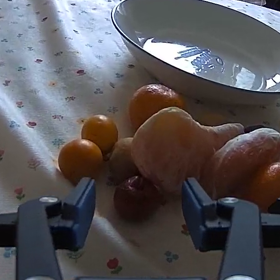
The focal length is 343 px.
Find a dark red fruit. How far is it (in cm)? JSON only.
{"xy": [138, 197], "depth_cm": 17.6}
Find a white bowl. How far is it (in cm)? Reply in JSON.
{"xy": [213, 54], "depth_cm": 36.3}
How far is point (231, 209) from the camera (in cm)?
9.7
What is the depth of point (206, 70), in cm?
33.1
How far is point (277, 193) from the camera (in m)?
0.17
